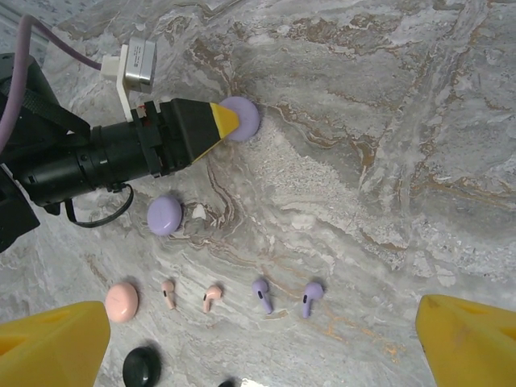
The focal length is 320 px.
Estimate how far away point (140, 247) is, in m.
0.416
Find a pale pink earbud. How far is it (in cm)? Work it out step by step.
Pixel: (214, 293)
Endpoints: (203, 305), (219, 287)
Apparent size = sqrt((219 - 203)^2 + (305 - 287)^2) = 24 px
Actual size: about 2.5 cm
Depth = focal length * actual size / apparent size = 320 * 2.5 / 24 = 33.3 cm
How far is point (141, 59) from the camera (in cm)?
29.2
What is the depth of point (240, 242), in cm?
33.6
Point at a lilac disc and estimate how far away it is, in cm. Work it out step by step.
Pixel: (243, 106)
Endpoints: (236, 97), (246, 139)
Apparent size = sqrt((246 - 236)^2 + (139 - 97)^2) = 43 px
Actual size: about 4.8 cm
Depth = focal length * actual size / apparent size = 320 * 4.8 / 43 = 35.7 cm
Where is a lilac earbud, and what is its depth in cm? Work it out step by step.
Pixel: (260, 288)
Endpoints: (256, 281), (272, 306)
Apparent size = sqrt((272 - 256)^2 + (306 - 281)^2) = 30 px
Actual size: about 2.9 cm
Depth = focal length * actual size / apparent size = 320 * 2.9 / 30 = 30.9 cm
